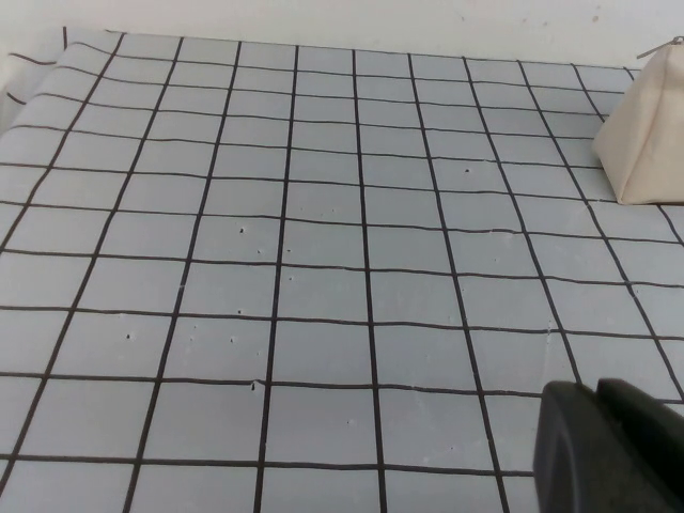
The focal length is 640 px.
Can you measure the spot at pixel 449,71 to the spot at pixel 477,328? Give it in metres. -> My estimate is 0.308 m.
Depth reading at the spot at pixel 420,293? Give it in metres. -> Estimated at 0.349 m.
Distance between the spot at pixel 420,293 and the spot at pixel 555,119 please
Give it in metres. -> That's roughly 0.243 m.
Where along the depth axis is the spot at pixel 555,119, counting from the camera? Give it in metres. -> Close to 0.511 m.
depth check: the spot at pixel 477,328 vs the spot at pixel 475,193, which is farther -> The spot at pixel 475,193 is more distant.
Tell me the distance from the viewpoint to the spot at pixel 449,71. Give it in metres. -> It's about 0.565 m away.
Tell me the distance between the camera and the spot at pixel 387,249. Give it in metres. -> It's roughly 0.375 m from the lens.
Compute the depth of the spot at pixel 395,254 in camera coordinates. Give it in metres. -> About 0.372 m from the camera.
